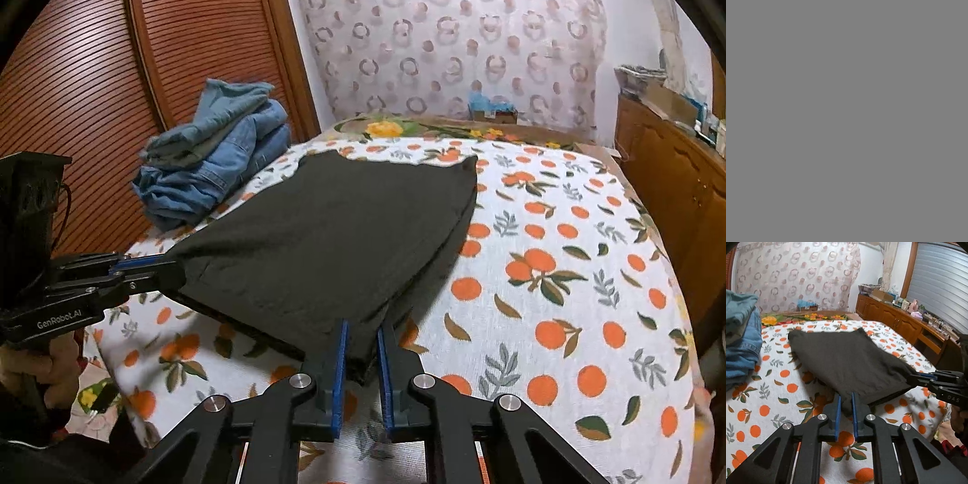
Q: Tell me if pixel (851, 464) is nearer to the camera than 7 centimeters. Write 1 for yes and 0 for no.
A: 0
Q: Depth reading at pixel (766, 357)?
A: Approximately 22 centimeters.
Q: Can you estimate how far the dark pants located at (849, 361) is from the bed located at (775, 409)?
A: Approximately 16 centimeters.
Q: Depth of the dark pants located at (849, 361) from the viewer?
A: Approximately 22 centimeters.
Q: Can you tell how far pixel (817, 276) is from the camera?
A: Approximately 148 centimeters.
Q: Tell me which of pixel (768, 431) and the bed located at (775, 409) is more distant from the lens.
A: The bed located at (775, 409).
